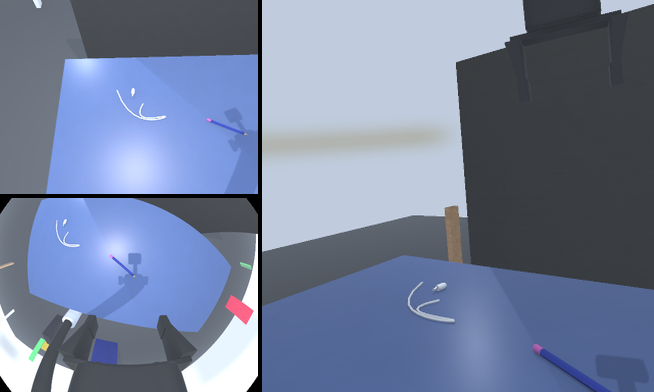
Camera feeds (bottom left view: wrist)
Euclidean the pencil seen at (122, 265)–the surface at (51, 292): 16.5 in
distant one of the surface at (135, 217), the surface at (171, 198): The surface at (171, 198)
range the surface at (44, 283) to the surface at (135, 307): 20.8 in
